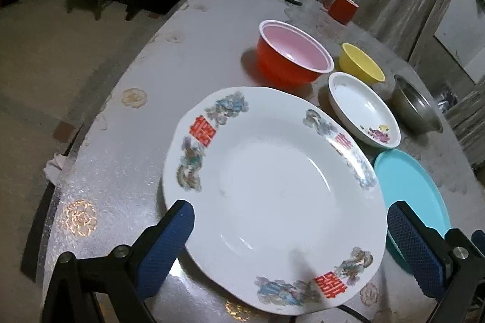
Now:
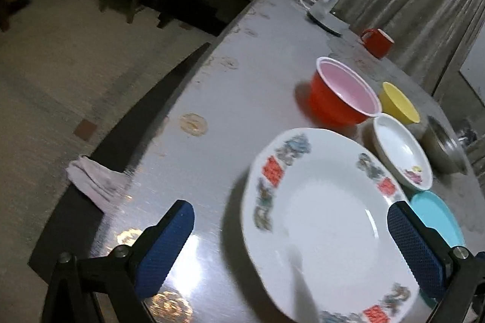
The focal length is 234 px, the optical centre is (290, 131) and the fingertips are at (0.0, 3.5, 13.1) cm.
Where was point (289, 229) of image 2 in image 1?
[226, 189]
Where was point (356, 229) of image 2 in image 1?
[308, 187]
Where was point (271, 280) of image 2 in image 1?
[194, 244]
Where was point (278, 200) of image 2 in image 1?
[209, 159]
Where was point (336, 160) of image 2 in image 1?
[279, 117]
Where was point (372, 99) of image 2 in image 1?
[324, 57]
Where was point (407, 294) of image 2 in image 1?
[369, 259]
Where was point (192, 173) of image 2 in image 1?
[131, 142]
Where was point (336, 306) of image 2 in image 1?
[278, 272]
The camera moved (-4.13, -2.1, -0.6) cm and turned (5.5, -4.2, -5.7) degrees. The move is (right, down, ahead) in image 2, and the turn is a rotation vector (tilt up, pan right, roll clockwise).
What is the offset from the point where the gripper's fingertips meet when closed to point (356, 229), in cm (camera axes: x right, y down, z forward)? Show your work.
In image 1: (308, 187)
Lens distortion: too large to triangulate
Depth by eye ≈ 21.4 cm
Right of the camera ≈ 6.7 cm
Down from the camera ≈ 9.8 cm
From the fingertips = (right, down, depth) − fingertips = (6.7, 9.8, 21.4) − (0.0, 3.5, 13.1) = (6.7, 6.3, 8.3) cm
Would the fingertips close on that exact spot? no
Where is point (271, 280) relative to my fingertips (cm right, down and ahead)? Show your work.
In image 1: (194, 244)
Lens distortion: too large to triangulate
Depth by eye ≈ 11.7 cm
Right of the camera ≈ -1.1 cm
Down from the camera ≈ 8.8 cm
From the fingertips = (right, down, depth) − fingertips = (-1.1, 8.8, 11.7) − (0.0, 3.5, 13.1) = (-1.1, 5.3, -1.4) cm
Would the fingertips close on that exact spot? no
